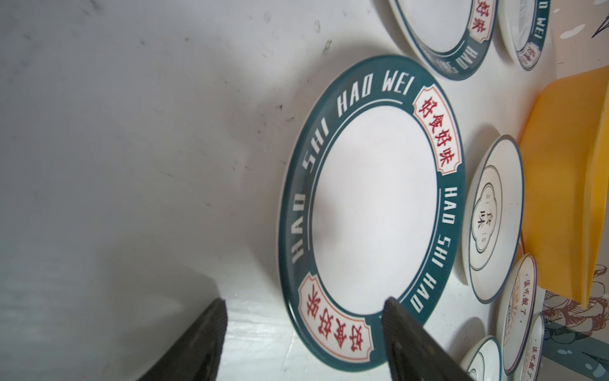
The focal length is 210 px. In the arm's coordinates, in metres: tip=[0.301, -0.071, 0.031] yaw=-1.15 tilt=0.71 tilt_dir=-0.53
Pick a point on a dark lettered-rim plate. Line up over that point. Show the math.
Dark lettered-rim plate: pixel (372, 204)
Going straight down, the gripper lands at: (292, 301)
Error right in the picture ≈ 0.071 m
Error up in the picture ≈ 0.035 m
Picture right, in the arm's axes = (cos(yaw), sin(yaw)) = (cos(-1.15), sin(-1.15)) = (0.408, -0.913)
Picture up, in the arm's axes = (-sin(yaw), cos(yaw)) = (0.913, 0.408)
Move = error right * picture right + error up * picture up = 0.071 * (0.408, -0.913) + 0.035 * (0.913, 0.408) = (0.061, -0.051) m
Goal = tip + move = (0.301, -0.071) + (0.061, -0.051) = (0.362, -0.122) m
Distance to move = sqrt(0.061^2 + (-0.051)^2) = 0.080 m
Lined up before the move (within 0.02 m)? 0.080 >= 0.02, so no
